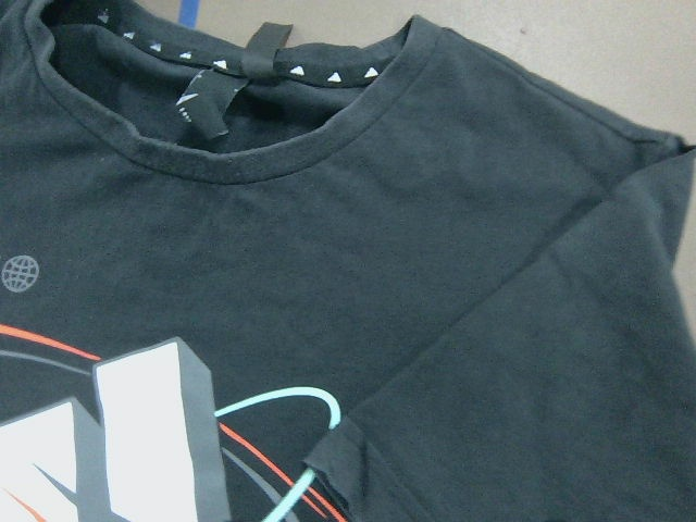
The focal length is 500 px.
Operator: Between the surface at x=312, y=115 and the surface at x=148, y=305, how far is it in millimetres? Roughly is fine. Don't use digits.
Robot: one hundred twenty-two millimetres
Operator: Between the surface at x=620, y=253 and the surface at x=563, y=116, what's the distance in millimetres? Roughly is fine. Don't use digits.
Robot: seventy-seven millimetres
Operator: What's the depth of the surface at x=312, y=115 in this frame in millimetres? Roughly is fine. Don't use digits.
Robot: two hundred fifty-six millimetres
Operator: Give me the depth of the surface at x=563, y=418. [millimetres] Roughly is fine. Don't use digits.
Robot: two hundred nineteen millimetres
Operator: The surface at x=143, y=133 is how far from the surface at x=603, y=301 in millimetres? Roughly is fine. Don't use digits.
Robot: two hundred forty-three millimetres
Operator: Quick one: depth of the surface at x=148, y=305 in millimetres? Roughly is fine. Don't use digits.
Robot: two hundred thirty-two millimetres
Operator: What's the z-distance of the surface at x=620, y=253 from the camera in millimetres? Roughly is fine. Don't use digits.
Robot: two hundred forty-one millimetres
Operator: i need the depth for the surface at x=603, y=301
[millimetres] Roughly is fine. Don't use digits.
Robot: two hundred thirty-four millimetres
